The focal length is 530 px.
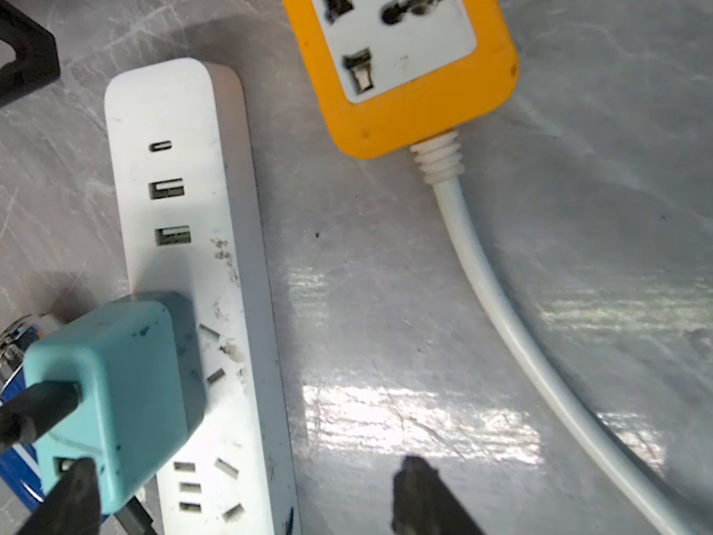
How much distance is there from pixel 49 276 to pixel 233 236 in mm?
99

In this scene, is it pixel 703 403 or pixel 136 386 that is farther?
pixel 703 403

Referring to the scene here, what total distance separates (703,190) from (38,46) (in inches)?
7.66

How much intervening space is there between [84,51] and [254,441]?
14.5cm

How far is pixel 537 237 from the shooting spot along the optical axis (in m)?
0.17

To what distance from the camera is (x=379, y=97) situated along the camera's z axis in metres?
0.14

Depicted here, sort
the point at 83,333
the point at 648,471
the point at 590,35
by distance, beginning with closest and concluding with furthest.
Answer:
the point at 83,333
the point at 590,35
the point at 648,471

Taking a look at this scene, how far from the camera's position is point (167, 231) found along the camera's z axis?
0.527 ft

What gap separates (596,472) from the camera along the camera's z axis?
18.2 centimetres

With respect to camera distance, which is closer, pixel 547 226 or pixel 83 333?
pixel 83 333

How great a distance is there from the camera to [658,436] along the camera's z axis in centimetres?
17.7

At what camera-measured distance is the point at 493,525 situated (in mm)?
191

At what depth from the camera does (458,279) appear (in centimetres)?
17.6

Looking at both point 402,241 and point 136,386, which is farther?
point 402,241

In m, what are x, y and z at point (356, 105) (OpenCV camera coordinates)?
(-0.001, -0.040, 0.138)

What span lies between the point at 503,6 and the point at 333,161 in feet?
0.21

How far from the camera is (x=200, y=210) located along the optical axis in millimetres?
157

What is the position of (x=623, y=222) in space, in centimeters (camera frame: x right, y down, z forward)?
(7.2, -1.3, 16.6)

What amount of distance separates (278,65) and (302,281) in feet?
0.23

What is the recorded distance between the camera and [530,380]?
0.571 feet

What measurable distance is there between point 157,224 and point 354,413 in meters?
0.09

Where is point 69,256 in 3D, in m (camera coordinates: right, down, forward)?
(-0.117, -0.003, 0.196)

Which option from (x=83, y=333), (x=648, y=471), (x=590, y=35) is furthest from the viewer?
(x=648, y=471)
